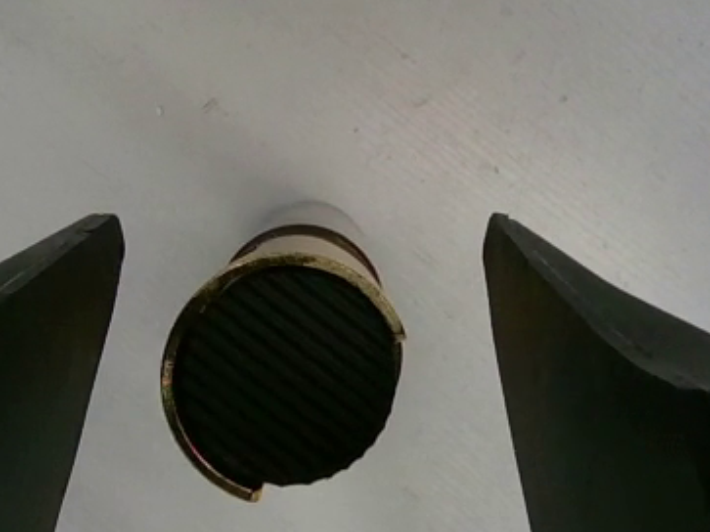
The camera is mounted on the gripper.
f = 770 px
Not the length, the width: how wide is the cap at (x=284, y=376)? 43 millimetres.
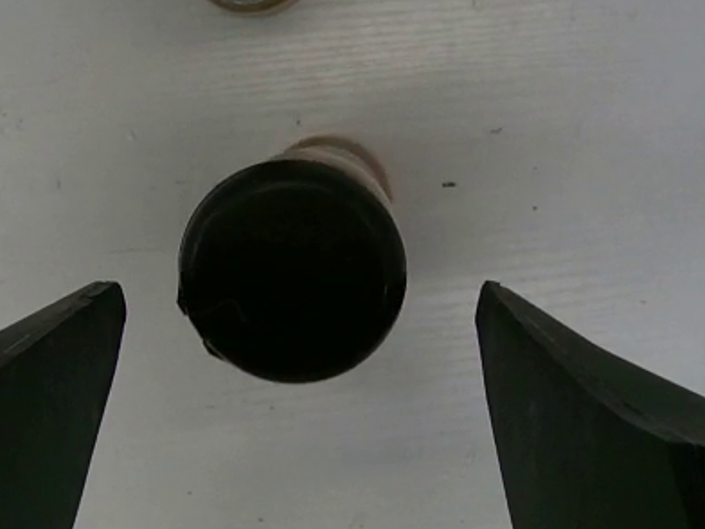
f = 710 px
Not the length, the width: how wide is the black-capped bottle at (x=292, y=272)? 40 millimetres.
